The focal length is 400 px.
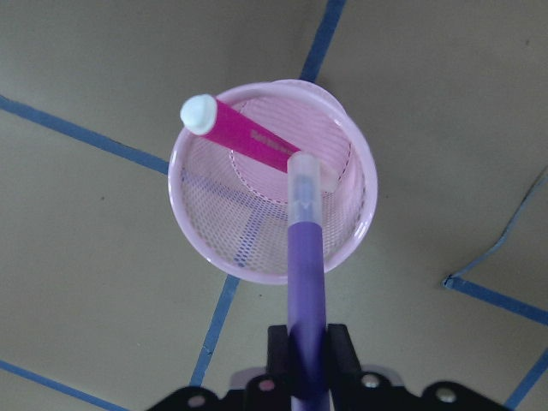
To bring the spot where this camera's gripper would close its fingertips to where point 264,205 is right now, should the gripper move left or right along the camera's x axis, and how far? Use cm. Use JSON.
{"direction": "left", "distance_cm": 2.0}

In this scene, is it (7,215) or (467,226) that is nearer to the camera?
(467,226)

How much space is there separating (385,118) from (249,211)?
10.0 cm

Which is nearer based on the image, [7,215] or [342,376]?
[342,376]

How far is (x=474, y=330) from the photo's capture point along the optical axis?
287mm

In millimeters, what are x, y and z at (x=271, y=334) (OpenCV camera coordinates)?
(-3, 49, 149)

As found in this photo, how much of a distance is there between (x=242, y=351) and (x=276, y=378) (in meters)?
0.214

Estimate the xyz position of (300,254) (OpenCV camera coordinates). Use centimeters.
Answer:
(0.9, 2.0, 16.1)

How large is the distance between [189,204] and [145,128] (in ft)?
0.327

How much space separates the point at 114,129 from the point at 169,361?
0.195 meters

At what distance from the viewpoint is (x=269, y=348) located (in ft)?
0.451

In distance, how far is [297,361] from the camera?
0.457ft

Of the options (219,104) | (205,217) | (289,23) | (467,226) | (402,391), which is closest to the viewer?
(402,391)

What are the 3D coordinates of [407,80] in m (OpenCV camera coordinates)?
(0.076, -0.073, 0.231)

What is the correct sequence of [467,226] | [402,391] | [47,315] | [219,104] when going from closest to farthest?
[402,391]
[219,104]
[467,226]
[47,315]

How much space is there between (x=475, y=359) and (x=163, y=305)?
9.48 inches

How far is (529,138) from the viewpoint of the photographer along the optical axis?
9.26 inches

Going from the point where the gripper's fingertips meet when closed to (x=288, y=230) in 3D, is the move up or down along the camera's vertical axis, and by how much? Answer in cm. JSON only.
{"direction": "up", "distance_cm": 4.7}

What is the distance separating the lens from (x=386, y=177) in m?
0.254

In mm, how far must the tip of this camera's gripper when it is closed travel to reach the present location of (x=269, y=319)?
148

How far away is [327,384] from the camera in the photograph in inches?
5.59

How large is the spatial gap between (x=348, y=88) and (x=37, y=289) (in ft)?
0.941

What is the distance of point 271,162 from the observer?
0.628ft

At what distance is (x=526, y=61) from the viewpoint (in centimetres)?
22.1

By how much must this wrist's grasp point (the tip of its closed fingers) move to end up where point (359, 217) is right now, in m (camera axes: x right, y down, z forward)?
(0.023, -0.053, 0.009)

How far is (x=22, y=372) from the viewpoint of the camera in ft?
1.172

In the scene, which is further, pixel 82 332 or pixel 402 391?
pixel 82 332
